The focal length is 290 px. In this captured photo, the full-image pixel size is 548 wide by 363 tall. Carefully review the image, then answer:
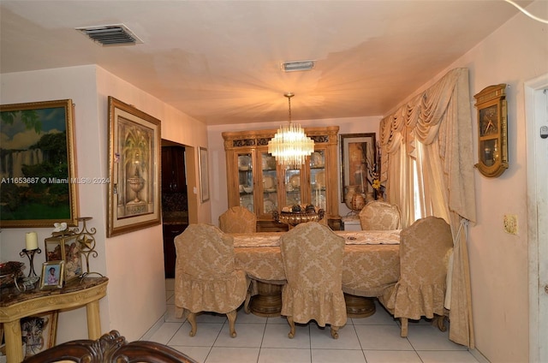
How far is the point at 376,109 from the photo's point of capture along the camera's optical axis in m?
4.29

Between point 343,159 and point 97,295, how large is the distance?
3.86 metres

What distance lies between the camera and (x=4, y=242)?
238 centimetres

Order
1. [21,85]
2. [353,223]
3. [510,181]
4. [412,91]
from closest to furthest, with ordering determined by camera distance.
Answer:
[510,181] < [21,85] < [412,91] < [353,223]

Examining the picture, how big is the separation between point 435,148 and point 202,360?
2.81 m

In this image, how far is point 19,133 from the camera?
233cm

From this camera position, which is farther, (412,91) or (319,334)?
(412,91)

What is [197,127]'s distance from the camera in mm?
4562

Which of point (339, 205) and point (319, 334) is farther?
point (339, 205)

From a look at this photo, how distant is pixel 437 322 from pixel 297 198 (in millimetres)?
2557

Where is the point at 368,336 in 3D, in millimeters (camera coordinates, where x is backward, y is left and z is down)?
(-2725, -892, 1464)

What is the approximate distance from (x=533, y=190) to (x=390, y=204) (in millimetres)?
2174

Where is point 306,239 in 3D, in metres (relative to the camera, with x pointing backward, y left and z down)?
(-2.51, -0.29, 0.50)

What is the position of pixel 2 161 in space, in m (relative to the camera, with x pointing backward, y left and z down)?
(-2.33, 2.18, -0.16)

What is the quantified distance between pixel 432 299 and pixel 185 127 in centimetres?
354

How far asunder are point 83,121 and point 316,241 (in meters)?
2.16

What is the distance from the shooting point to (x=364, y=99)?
12.0 feet

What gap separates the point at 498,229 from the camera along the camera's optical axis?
2.03m

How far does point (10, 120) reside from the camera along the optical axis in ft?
7.65

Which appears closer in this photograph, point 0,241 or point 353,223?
point 0,241

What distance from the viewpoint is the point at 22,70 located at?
233cm

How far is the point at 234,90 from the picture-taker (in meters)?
3.04

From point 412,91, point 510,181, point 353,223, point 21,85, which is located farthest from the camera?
point 353,223
